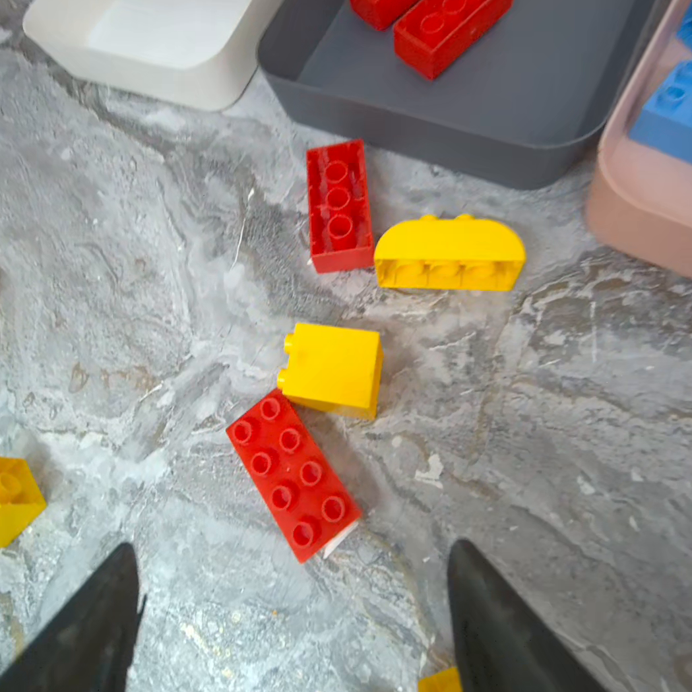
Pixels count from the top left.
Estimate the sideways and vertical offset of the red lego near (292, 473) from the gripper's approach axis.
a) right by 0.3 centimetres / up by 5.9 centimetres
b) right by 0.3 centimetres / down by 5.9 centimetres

b)

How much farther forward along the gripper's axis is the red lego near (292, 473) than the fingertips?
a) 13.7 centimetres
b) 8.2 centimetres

b)

